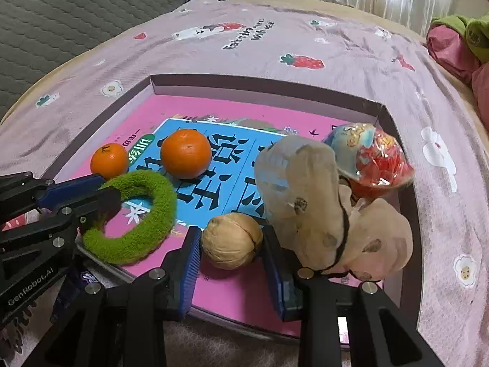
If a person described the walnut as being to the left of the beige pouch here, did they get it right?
yes
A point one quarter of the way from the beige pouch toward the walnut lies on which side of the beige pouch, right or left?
left
